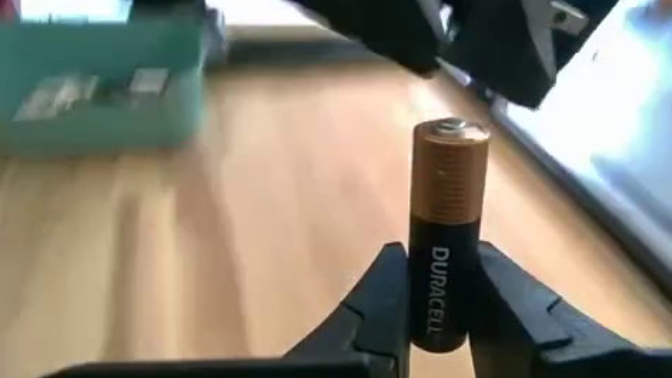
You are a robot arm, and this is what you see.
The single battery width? Probably around 1.4 cm.
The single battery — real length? It's 4.9 cm long.
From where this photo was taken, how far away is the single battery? That's 9.1 cm.
